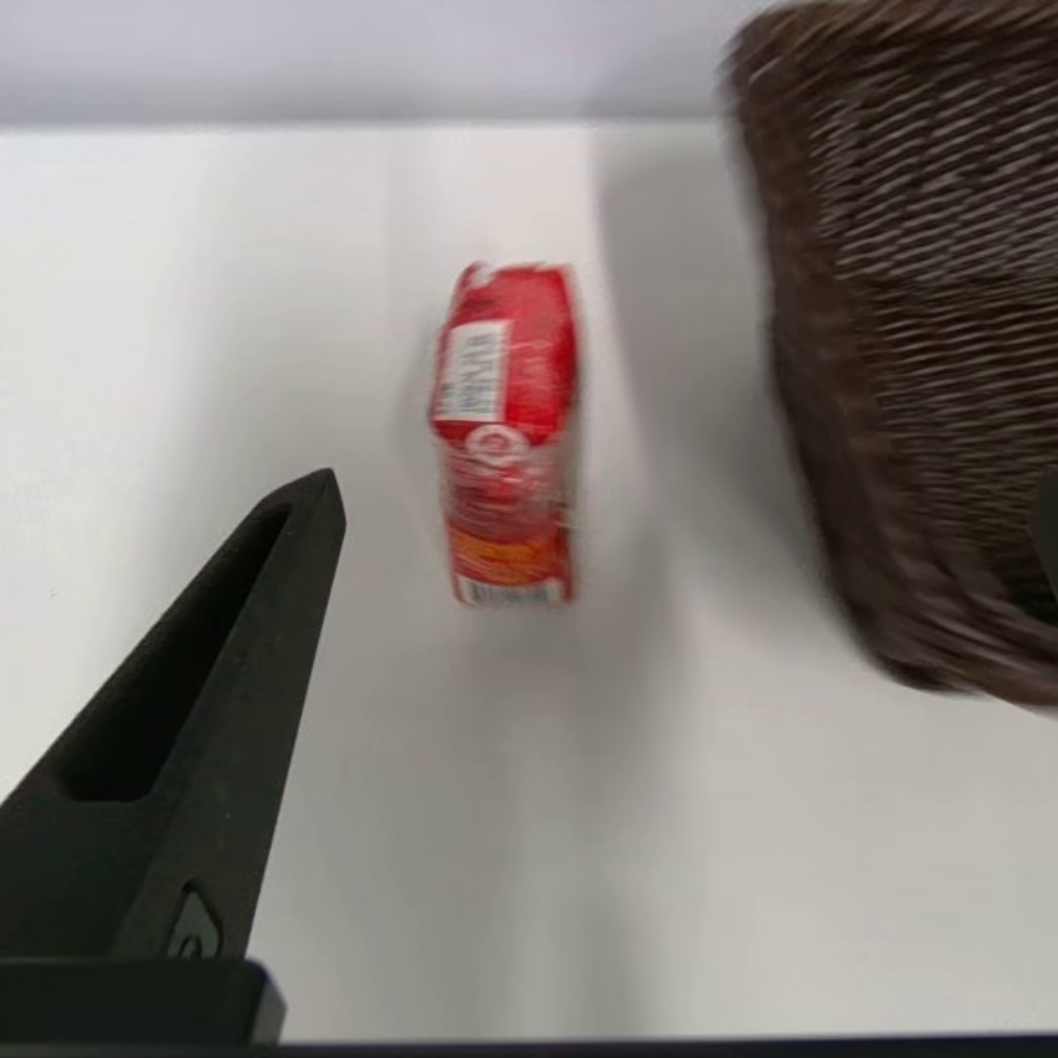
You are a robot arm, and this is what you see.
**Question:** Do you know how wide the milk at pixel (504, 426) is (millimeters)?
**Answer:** 31 millimeters or so.

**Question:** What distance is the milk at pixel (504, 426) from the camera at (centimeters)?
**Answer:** That's 20.8 centimeters.

